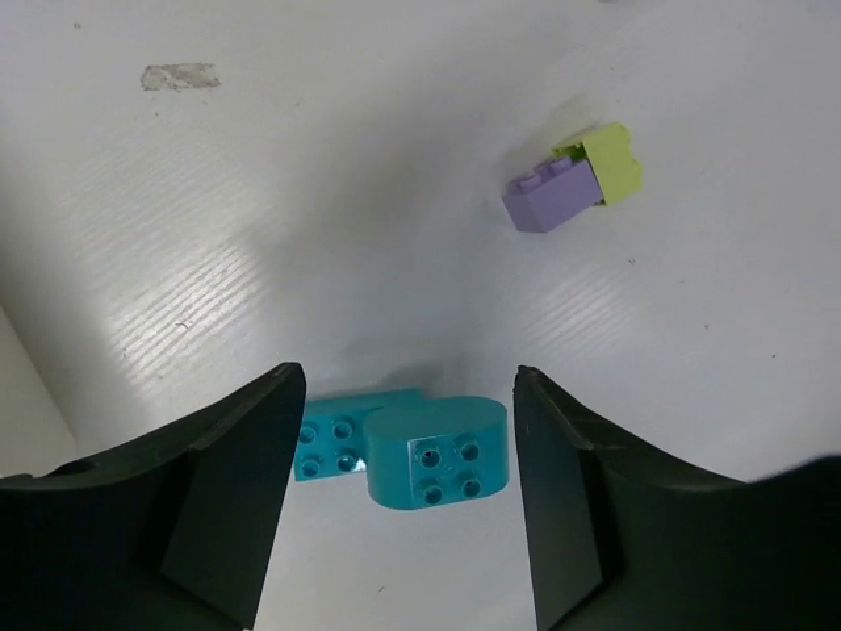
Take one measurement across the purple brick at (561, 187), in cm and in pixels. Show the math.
Physical size ≈ 4.0 cm
Opposite edges: (512, 217), (591, 170)
Size in the image = √((591 − 512)² + (217 − 170)²) = 92 px
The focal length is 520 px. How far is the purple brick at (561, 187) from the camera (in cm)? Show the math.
Distance from the camera = focal length × physical size / size in the image = 520 × 4.0 / 92 = 22.6 cm
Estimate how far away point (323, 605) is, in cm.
27.3
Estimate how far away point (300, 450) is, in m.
0.234
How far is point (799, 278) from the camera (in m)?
0.293
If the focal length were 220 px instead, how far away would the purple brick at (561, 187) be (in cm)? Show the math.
Distance from the camera = focal length × physical size / size in the image = 220 × 4.0 / 92 = 9.6 cm
